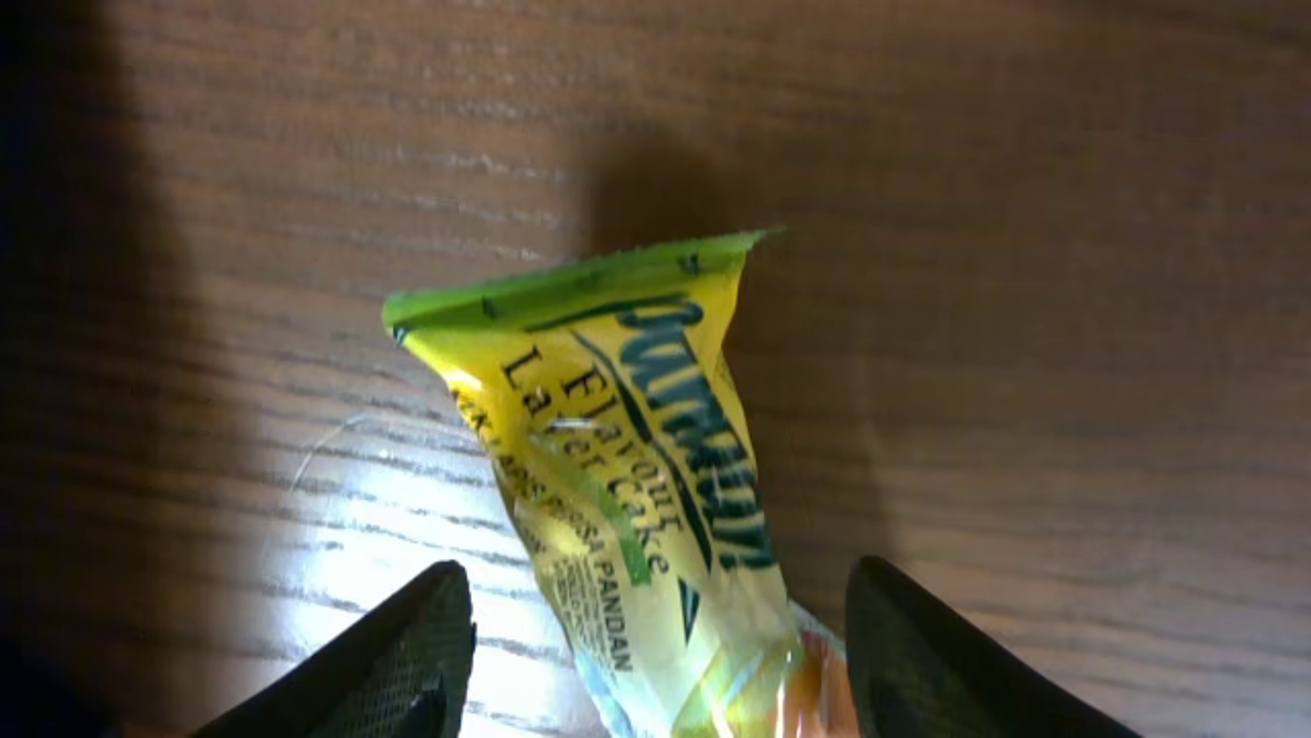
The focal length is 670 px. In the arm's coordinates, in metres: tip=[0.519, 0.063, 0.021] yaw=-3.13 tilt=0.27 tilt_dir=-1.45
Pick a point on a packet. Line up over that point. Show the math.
Packet: pixel (617, 472)
Going straight down, the gripper lands at: (647, 609)
Error right in the image ≈ -0.004 m
Error up in the image ≈ 0.022 m
Image right, in the arm's axes = (cos(yaw), sin(yaw)) = (cos(-3.13), sin(-3.13)) = (-1.000, -0.012)
Image up, in the arm's axes = (-sin(yaw), cos(yaw)) = (0.012, -1.000)
Move = error right · image right + error up · image up = -0.004 · (-1.000, -0.012) + 0.022 · (0.012, -1.000) = (0.004, -0.022) m
Goal = tip + move = (0.519, 0.063) + (0.004, -0.022) = (0.523, 0.041) m
Distance to move = √(0.004² + (-0.022)²) = 0.022 m
Already lined up (within 0.02 m)? 0.022 ≥ 0.02, so no
